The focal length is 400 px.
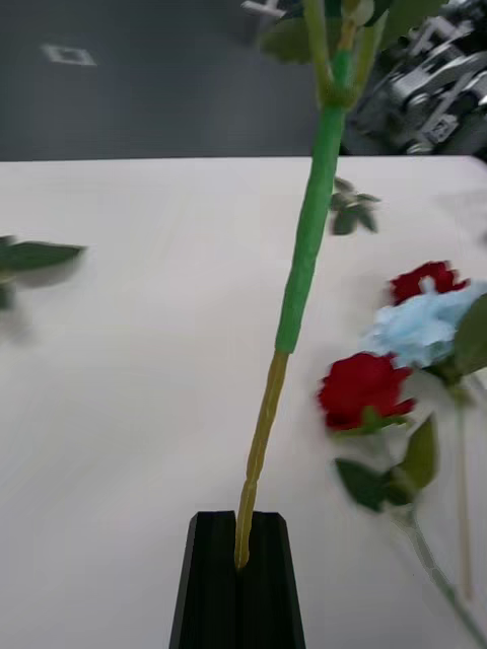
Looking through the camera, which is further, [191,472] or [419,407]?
[419,407]

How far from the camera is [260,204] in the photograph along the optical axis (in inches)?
21.50

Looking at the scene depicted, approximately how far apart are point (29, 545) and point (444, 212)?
82.6 cm

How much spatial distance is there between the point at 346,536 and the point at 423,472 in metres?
0.090

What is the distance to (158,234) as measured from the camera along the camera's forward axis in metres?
0.438

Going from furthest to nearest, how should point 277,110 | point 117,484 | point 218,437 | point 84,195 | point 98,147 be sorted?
point 277,110, point 98,147, point 84,195, point 218,437, point 117,484

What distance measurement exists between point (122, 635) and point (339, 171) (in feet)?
2.267

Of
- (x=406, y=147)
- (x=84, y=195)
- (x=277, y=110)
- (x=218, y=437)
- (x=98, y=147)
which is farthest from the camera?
(x=277, y=110)

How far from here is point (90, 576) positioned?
24.4 centimetres

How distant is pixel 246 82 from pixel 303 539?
9.881ft

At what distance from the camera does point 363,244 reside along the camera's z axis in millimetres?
587

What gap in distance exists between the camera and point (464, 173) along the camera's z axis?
3.102 feet

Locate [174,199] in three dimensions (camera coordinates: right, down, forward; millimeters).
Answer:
(-82, -153, 484)

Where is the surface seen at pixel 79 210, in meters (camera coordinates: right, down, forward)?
(-0.170, -0.120, 0.416)

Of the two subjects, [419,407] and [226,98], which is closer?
[419,407]

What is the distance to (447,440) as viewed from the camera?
1.391 ft

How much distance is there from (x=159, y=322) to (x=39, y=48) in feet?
7.600

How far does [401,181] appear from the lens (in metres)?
0.777

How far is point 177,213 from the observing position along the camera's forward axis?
18.50 inches

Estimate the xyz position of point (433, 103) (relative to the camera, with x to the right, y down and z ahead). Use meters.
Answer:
(0.959, -1.103, 1.962)

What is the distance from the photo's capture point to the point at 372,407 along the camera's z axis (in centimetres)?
33.8

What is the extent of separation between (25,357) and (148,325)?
0.104 metres

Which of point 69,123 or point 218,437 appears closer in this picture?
point 218,437
